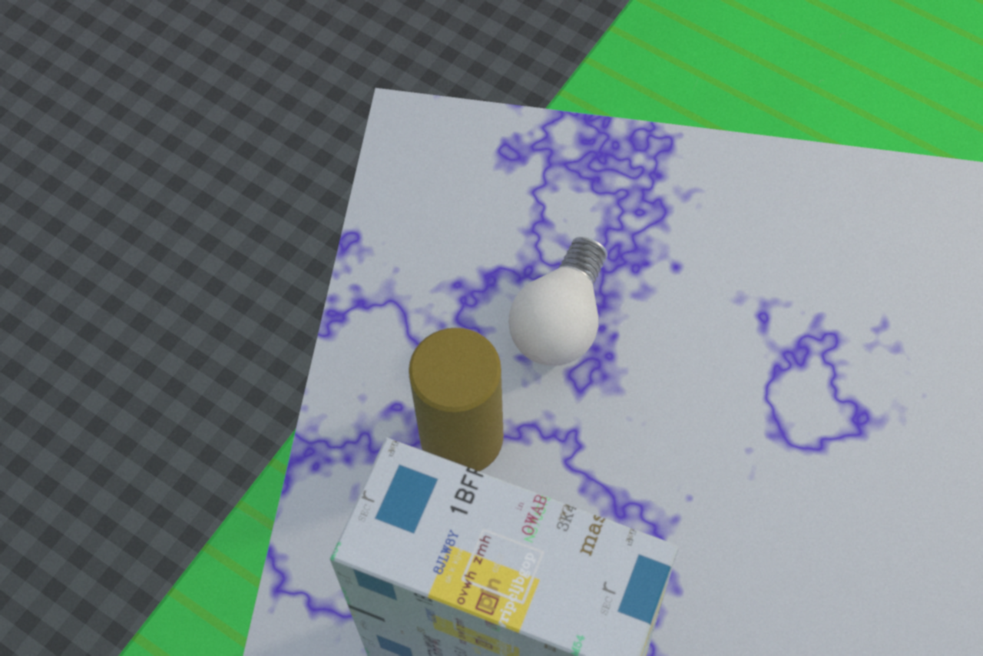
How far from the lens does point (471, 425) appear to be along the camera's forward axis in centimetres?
57.8

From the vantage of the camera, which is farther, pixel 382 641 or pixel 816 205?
pixel 816 205

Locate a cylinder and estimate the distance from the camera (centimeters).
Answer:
(458, 397), 56.4 centimeters

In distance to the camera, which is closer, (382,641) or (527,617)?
(527,617)

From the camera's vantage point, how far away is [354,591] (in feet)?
1.519

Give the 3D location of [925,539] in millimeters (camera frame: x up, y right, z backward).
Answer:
(-86, 175, -610)

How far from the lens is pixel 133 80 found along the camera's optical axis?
5.755 feet

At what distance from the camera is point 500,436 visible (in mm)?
615

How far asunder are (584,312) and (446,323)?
0.068 metres

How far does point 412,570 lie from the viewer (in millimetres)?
437

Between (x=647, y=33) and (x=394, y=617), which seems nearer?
(x=394, y=617)

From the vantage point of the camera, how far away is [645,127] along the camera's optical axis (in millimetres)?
699

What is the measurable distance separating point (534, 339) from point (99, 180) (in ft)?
3.874

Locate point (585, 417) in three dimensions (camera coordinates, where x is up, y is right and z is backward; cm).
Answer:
(-3.8, 4.0, -63.6)

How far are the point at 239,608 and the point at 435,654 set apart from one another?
0.439 feet

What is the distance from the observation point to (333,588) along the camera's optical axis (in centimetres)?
60.6

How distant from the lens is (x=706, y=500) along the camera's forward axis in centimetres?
61.9

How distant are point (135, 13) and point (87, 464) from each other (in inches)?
22.54
